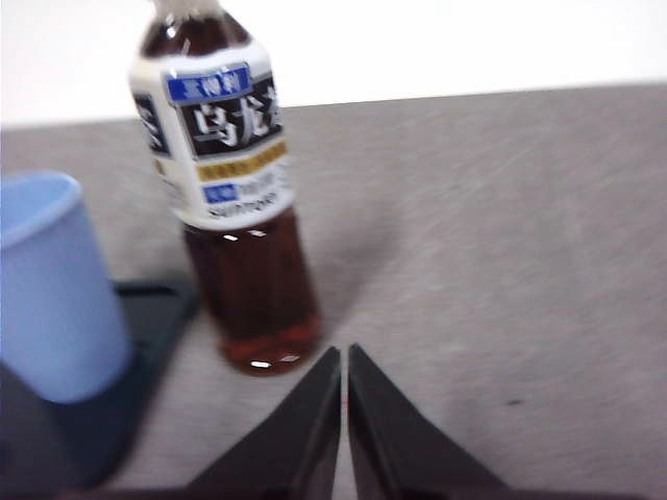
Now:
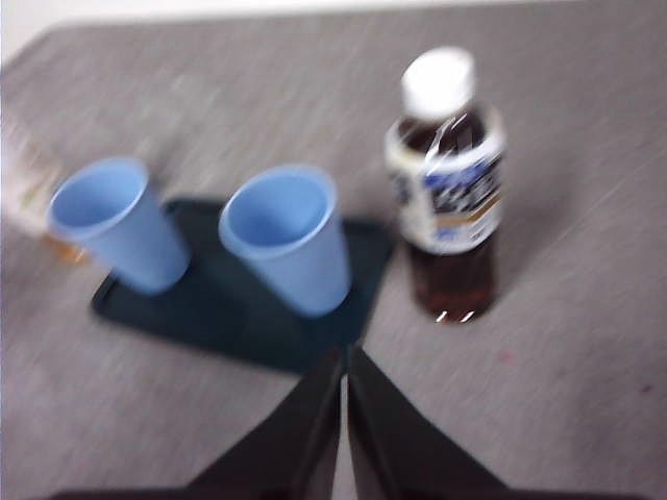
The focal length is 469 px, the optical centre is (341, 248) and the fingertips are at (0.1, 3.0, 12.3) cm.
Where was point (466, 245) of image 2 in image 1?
[253, 216]
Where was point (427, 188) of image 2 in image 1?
[176, 101]
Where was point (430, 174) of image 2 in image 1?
[175, 74]
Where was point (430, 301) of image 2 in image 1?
[238, 351]
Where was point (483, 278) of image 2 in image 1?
[298, 301]
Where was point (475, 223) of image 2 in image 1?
[257, 177]
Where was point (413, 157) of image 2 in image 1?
[153, 61]
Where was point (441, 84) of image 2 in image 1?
out of view
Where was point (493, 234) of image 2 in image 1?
[291, 216]
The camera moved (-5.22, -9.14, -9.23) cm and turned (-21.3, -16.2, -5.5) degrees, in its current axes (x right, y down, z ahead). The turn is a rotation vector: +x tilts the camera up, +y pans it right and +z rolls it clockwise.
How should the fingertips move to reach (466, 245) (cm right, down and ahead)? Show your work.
Same point in image 1: (253, 216)
Lens distortion: small
Without the rotation = (253, 216) rotated by (21.3, 16.2, 5.5) degrees = (399, 25)
Parallax in y = 25 − 245 = -220 px
Pixels from centre = 25 − 248 = -223 px
Depth = (focal length × move down − pixels from centre × move ahead) ÷ parallax = (469 × (-9.14) − (-223) × (-9.23)) ÷ (-220) = (-4286.66 − 2058.29) ÷ (-220) = -6344.95 ÷ (-220) = 28.8 cm
Right of the camera = (x − centre x) × depth ÷ focal length = (466 − 341) × 28.8 ÷ 469 = 7.7 cm
Down from the camera = (y − centre y) × depth ÷ focal length = (245 − 248) × 28.8 ÷ 469 = -0.2 cm
Offset = (right, down, depth) − fingertips = (7.7, -0.2, 28.8) − (0.1, 3.0, 12.3) = (7.6, -3.2, 16.5) cm
Between the fingers? no
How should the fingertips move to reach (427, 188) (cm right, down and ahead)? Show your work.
Same point in image 1: (176, 101)
Lens distortion: small
Without the rotation = (176, 101) rotated by (21.3, 16.2, 5.5) degrees = (323, -123)
Parallax in y = -123 − 188 = -311 px
Pixels from centre = -123 − 248 = -371 px
Depth = (focal length × move down − pixels from centre × move ahead) ÷ parallax = (469 × (-9.14) − (-371) × (-9.23)) ÷ (-311) = (-4286.66 − 3424.33) ÷ (-311) = -7710.99 ÷ (-311) = 24.8 cm
Right of the camera = (x − centre x) × depth ÷ focal length = (427 − 341) × 24.8 ÷ 469 = 4.5 cm
Down from the camera = (y − centre y) × depth ÷ focal length = (188 − 248) × 24.8 ÷ 469 = -3.2 cm
Offset = (right, down, depth) − fingertips = (4.5, -3.2, 24.8) − (0.1, 3.0, 12.3) = (4.4, -6.2, 12.5) cm
Between the fingers? no
